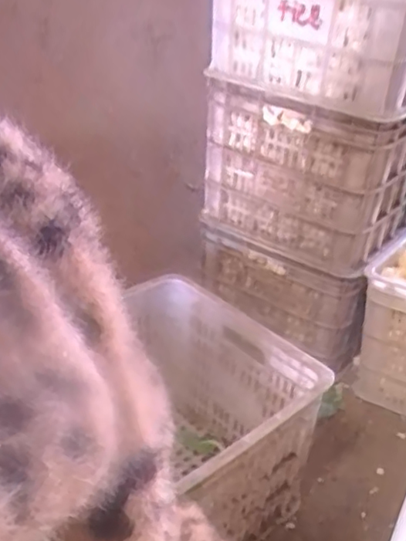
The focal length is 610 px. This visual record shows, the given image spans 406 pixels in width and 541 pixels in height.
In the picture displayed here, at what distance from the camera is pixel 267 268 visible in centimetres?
122.2

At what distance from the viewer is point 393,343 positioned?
111.4 centimetres

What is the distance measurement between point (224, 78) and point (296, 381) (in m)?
0.569

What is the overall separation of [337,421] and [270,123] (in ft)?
1.901

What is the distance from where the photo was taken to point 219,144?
119.0cm

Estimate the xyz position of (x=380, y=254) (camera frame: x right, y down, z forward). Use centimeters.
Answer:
(33.7, -2.8, 115.0)

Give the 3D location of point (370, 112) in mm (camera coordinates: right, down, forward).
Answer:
(260, -241, 971)

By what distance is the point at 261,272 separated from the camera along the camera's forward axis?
48.74 inches

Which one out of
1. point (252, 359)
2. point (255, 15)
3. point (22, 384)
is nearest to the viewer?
point (22, 384)

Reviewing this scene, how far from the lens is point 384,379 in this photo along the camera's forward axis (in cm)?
115.7

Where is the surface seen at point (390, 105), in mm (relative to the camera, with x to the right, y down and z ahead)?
(294, -253, 975)

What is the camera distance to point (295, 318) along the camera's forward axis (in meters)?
1.223

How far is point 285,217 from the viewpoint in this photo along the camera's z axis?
3.775ft

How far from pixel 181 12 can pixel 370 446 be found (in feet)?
2.874

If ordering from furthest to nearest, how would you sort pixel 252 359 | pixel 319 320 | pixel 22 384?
pixel 319 320 → pixel 252 359 → pixel 22 384

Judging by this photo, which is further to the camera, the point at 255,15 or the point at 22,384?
the point at 255,15

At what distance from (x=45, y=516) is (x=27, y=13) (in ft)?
3.184

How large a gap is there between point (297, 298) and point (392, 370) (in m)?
0.231

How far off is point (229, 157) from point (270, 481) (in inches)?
24.49

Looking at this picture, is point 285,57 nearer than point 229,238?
Yes

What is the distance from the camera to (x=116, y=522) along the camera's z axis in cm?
15.6

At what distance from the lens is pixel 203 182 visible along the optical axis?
1261mm

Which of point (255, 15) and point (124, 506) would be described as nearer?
point (124, 506)
